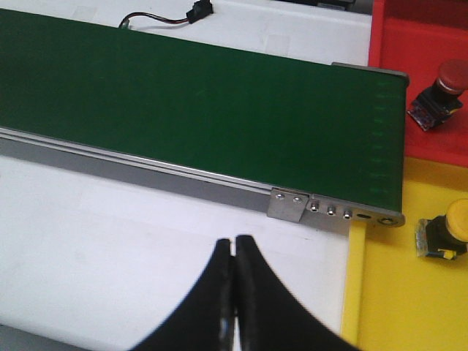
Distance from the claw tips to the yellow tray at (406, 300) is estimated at two hundred seventy-eight millimetres.
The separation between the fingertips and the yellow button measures two hundred forty-eight millimetres.
